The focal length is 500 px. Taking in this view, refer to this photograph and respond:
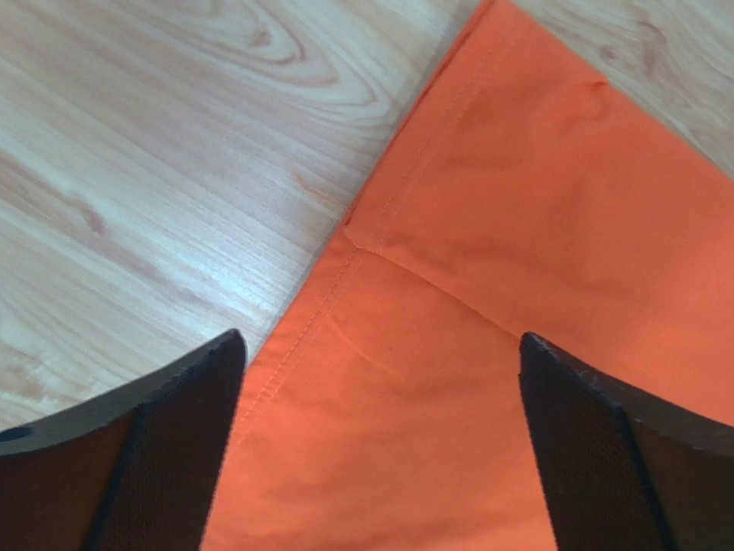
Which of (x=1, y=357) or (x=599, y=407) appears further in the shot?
(x=1, y=357)

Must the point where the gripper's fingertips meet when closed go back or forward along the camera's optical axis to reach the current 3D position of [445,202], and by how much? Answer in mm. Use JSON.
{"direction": "forward", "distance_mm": 86}

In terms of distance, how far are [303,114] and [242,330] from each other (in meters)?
0.107

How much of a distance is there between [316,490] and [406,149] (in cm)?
18.3

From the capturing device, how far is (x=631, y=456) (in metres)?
0.080

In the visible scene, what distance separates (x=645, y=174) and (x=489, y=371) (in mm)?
122

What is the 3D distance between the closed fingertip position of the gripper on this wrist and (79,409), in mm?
81

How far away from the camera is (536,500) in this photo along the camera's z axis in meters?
0.270

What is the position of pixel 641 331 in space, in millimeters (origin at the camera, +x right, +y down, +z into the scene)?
(141, 29, 250)

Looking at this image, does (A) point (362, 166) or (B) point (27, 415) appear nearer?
(A) point (362, 166)

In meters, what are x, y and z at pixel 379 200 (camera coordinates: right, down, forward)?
(0.006, -0.035, 0.234)

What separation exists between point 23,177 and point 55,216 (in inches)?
0.85

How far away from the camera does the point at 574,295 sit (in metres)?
0.245

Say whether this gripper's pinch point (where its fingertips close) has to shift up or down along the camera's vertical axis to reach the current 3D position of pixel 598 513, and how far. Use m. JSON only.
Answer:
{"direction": "down", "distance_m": 0.025}

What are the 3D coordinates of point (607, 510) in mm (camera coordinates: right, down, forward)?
(44, 43, 89)

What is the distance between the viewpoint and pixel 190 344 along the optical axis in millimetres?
249

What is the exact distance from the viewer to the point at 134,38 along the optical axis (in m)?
0.219

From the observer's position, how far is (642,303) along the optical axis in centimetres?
24.7

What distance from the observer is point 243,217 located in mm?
236

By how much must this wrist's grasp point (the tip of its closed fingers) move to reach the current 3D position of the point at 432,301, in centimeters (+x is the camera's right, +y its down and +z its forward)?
(2.8, -0.7, 9.6)

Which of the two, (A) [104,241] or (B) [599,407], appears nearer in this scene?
(B) [599,407]

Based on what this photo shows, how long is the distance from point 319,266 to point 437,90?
9.8 cm

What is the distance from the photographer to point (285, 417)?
10.13 inches

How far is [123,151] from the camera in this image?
0.229 metres

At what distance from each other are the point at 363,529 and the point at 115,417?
22.4 centimetres

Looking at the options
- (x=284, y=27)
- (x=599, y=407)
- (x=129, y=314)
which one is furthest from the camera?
(x=129, y=314)

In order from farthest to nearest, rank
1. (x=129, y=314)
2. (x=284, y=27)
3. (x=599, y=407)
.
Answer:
(x=129, y=314), (x=284, y=27), (x=599, y=407)
